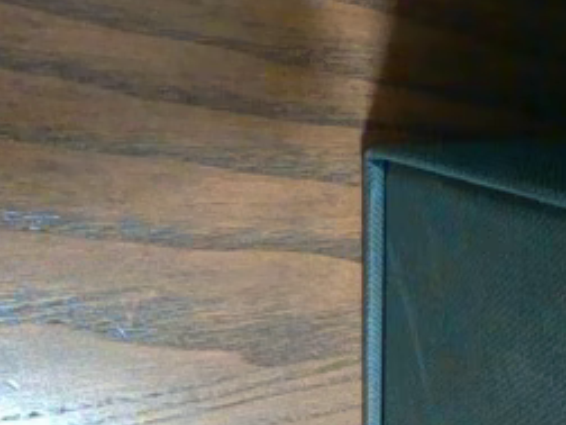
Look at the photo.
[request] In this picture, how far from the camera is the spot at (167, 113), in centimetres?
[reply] 12.6 centimetres.
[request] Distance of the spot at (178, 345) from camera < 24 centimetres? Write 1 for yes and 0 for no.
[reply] 1
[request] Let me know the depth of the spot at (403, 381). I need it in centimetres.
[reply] 14.3 centimetres.
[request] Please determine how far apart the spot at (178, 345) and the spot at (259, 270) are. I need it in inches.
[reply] 0.8 inches.
